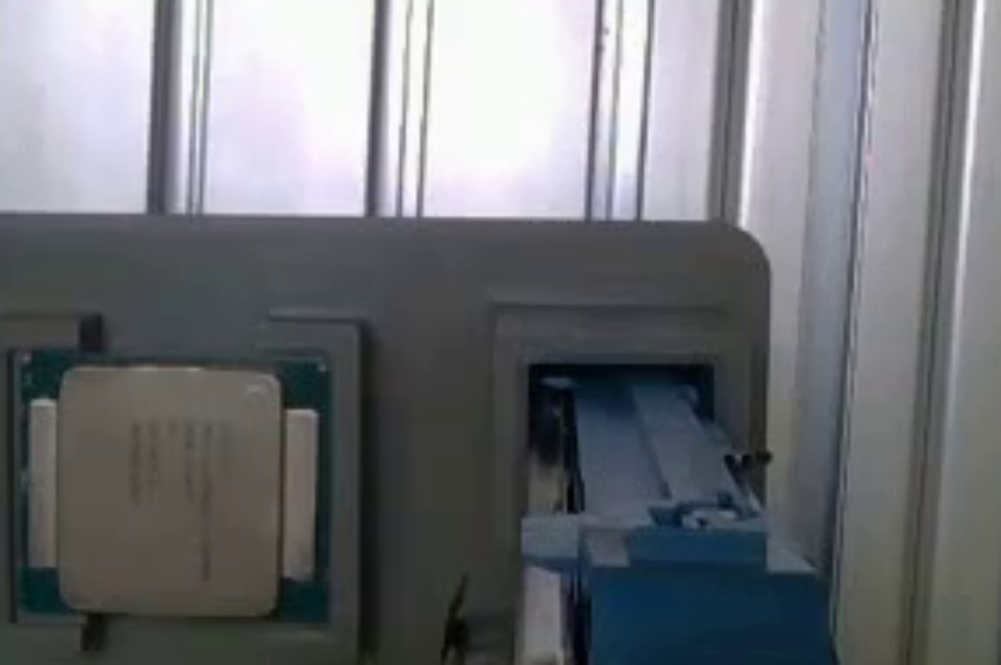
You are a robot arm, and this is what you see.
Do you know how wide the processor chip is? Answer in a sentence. That'd be about 3.7 centimeters.
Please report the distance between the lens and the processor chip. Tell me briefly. Roughly 22.6 centimeters from the viewpoint.
